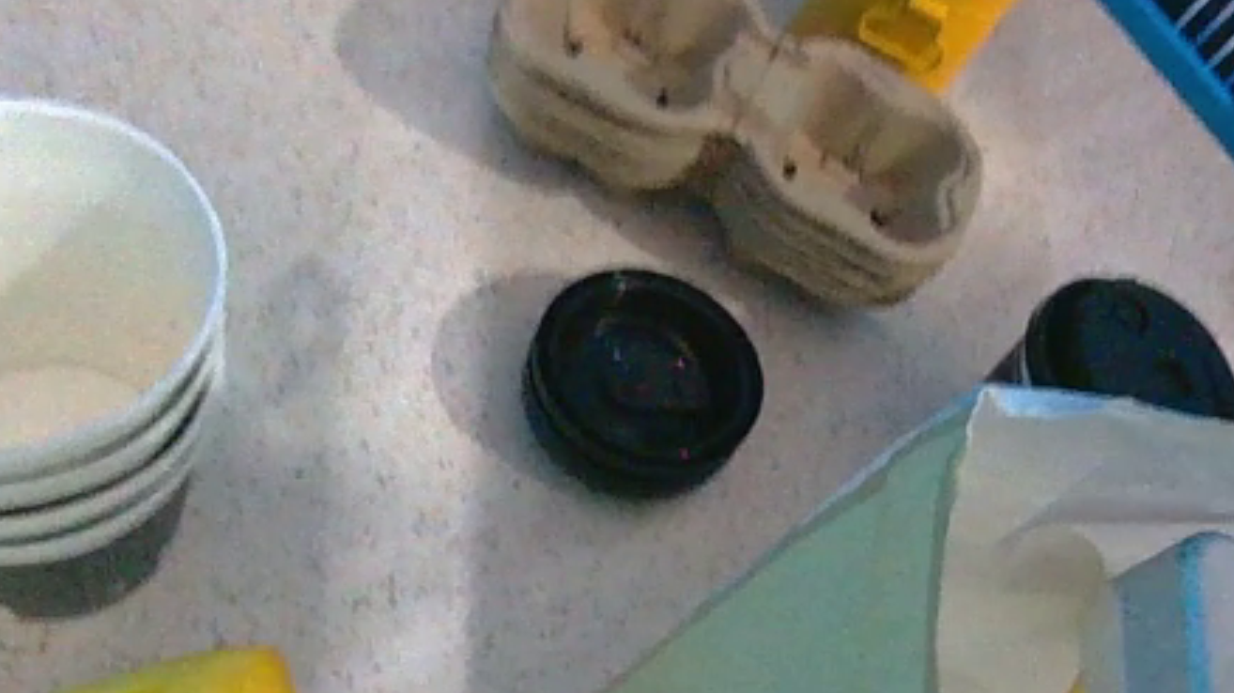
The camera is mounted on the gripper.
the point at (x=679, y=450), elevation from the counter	3.5 cm
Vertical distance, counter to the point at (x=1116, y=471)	25.6 cm
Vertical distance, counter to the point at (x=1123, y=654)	27.4 cm
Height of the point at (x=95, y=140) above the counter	15.8 cm
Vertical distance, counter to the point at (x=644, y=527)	0.0 cm
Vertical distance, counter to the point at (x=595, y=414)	3.3 cm
